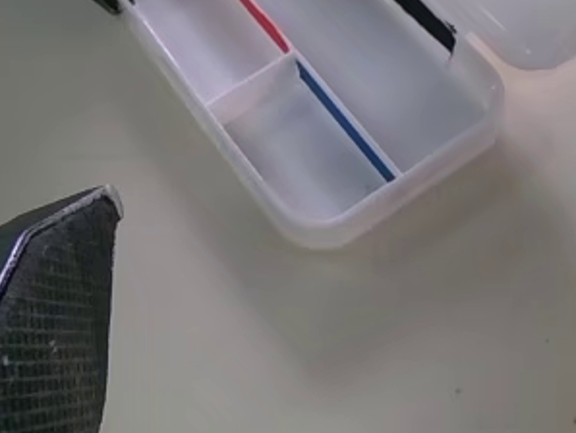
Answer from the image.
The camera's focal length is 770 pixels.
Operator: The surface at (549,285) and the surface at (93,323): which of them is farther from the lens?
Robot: the surface at (549,285)
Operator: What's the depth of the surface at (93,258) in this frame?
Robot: 95 millimeters
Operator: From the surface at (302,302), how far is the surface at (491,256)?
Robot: 61 millimeters
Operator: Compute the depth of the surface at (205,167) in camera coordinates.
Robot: 254 millimeters
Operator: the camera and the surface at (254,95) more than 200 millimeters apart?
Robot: yes
